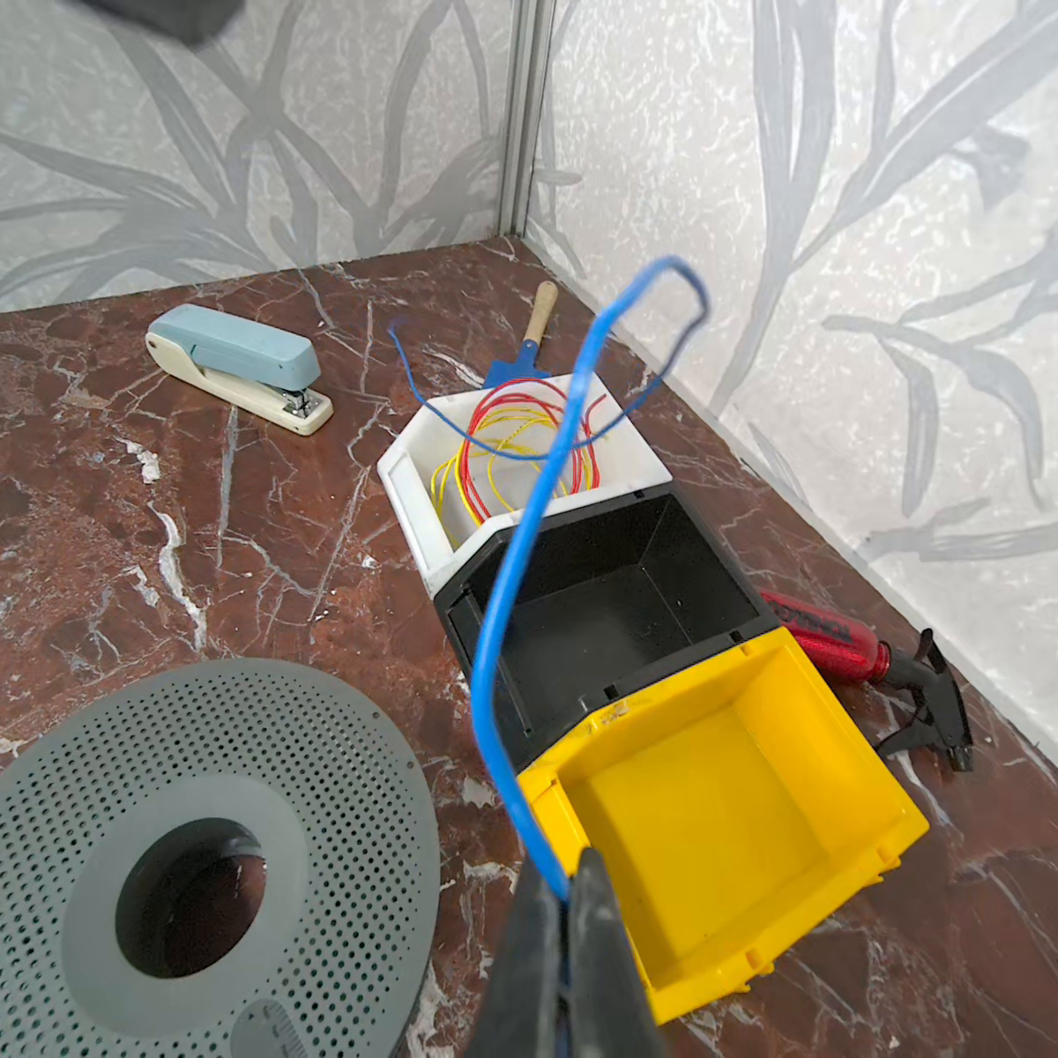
If a curtain were drawn across the photo starting from the left edge, would the stapler be hidden before the centre is?
Options: yes | no
yes
Does the stapler come after or before the image centre in a right-to-left scan?
Options: after | before
after
